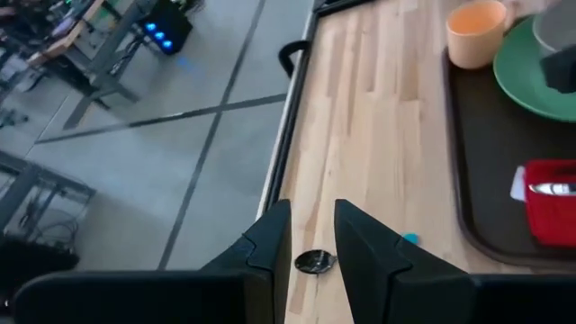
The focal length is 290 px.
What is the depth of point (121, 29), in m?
3.152
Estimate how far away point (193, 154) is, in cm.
232.4
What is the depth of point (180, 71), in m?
3.159
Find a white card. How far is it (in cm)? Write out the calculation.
Position in the image: (517, 192)
Endpoints: (517, 168), (518, 200)
Size in the image = √((518 - 517)² + (200 - 168)²) = 32 px
Physical size ≈ 4.9 cm
Distance = focal length × physical size / size in the image = 290 × 4.9 / 32 = 44.4 cm
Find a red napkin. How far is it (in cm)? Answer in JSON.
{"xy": [551, 210], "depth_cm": 37.9}
